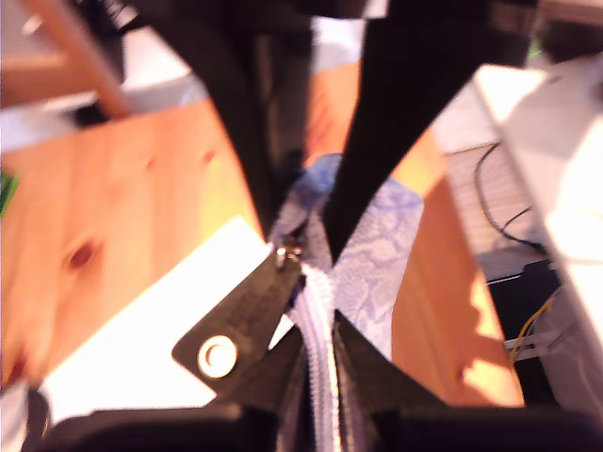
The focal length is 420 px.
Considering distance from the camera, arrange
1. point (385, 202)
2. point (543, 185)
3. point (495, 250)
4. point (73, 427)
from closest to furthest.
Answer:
1. point (73, 427)
2. point (385, 202)
3. point (543, 185)
4. point (495, 250)

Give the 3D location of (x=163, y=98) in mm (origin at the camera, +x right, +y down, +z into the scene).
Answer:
(-351, -322, 1038)

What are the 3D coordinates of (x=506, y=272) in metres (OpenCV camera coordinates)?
(0.507, 0.106, 1.095)

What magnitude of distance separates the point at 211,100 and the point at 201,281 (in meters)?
0.28

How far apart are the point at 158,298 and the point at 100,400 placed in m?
0.09

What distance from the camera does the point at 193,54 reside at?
3.75 inches

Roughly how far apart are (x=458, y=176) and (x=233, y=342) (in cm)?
121.8

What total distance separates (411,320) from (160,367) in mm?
204

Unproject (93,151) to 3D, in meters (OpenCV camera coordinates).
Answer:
(-0.229, -0.086, 0.458)

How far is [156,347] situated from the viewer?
356 mm

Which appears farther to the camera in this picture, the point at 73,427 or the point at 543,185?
the point at 543,185

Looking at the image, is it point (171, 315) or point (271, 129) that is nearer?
point (271, 129)

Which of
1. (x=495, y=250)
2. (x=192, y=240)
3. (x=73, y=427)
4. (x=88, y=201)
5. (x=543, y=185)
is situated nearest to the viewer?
(x=73, y=427)

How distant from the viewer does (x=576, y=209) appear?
327 millimetres

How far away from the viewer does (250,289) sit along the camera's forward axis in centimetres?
11.0

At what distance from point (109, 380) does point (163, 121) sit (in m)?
0.26

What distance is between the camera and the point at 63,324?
382 millimetres

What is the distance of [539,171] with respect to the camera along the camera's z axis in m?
0.34

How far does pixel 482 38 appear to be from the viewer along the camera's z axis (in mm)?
77

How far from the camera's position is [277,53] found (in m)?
0.11

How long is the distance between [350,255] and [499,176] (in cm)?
118.5

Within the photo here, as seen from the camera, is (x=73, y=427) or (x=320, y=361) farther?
(x=320, y=361)

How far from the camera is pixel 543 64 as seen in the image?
1.258 ft
